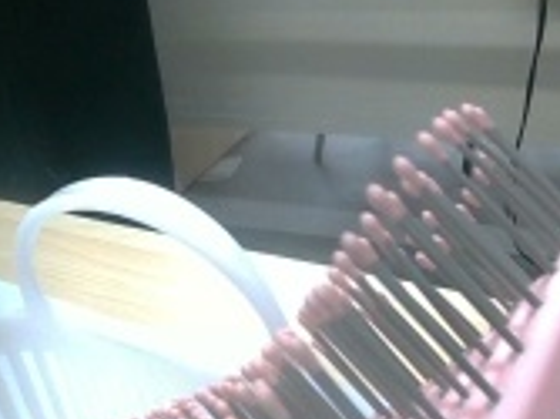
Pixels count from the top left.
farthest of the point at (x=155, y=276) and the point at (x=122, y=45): point at (x=122, y=45)
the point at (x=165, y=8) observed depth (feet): 5.2
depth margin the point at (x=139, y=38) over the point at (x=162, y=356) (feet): 3.4
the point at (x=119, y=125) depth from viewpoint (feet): 4.4
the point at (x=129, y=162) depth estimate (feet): 4.6
